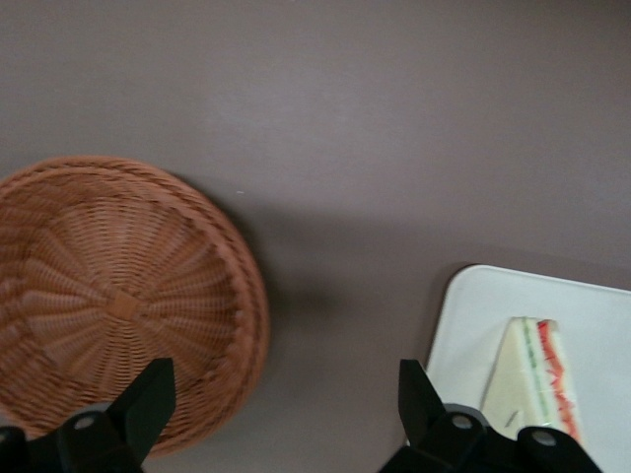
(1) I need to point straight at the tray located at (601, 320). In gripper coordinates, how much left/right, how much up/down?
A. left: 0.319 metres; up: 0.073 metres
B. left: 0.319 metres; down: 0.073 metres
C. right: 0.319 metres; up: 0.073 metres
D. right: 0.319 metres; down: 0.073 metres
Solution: D
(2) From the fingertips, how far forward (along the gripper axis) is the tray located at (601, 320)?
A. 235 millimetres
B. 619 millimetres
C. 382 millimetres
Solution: A
